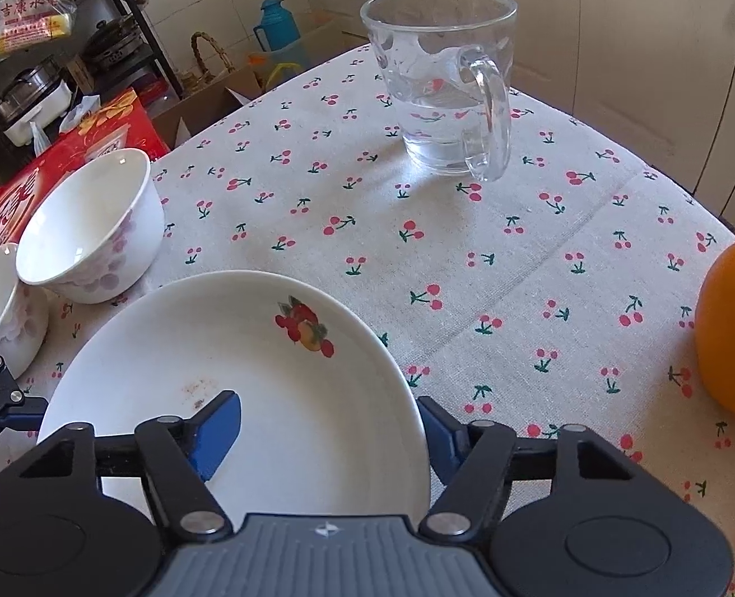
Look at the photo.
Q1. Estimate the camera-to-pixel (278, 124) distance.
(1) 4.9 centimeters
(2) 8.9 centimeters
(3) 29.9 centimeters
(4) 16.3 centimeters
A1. (3) 29.9 centimeters

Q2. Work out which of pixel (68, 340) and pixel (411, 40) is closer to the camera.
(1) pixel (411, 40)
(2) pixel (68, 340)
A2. (1) pixel (411, 40)

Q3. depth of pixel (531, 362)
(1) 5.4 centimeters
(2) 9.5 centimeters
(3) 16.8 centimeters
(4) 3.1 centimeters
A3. (3) 16.8 centimeters

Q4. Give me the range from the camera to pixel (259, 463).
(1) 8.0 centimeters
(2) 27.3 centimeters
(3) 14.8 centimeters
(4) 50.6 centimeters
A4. (3) 14.8 centimeters

